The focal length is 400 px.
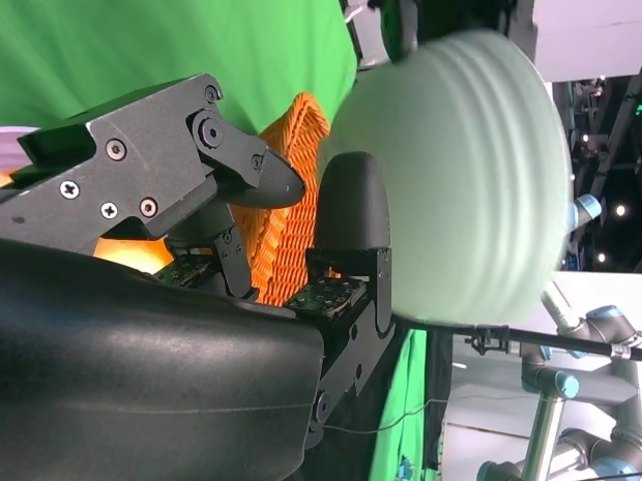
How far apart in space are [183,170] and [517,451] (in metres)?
1.895

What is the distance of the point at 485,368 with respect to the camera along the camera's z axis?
1.517m

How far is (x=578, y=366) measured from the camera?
147.0cm

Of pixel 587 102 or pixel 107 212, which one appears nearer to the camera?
pixel 107 212

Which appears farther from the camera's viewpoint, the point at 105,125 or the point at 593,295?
the point at 593,295

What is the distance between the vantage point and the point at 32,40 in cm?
24.6

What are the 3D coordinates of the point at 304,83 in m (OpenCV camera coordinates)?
(-0.023, -0.230, 0.585)

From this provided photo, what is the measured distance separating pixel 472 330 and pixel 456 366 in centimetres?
82.0

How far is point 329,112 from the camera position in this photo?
2.214ft

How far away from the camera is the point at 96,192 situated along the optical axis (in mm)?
84

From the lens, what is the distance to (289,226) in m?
0.532

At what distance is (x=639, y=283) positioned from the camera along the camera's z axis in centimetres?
169.4

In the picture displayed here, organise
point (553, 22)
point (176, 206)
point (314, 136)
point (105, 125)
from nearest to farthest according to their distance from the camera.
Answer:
point (105, 125) < point (176, 206) < point (314, 136) < point (553, 22)

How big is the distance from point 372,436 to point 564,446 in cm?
97.9

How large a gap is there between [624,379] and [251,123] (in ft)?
5.254

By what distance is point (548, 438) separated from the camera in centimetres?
119.3

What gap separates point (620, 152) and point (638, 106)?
65.9cm

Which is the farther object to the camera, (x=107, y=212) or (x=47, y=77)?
(x=47, y=77)

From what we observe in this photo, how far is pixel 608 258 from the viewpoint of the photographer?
5686 mm

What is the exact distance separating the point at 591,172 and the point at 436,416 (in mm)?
6110

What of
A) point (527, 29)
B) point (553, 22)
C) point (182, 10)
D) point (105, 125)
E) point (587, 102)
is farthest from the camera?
point (587, 102)

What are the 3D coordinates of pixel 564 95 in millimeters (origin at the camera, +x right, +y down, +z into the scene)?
(3420, -2035, 5487)

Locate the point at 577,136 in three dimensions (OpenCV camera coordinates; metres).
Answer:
(3.719, -1.519, 5.677)
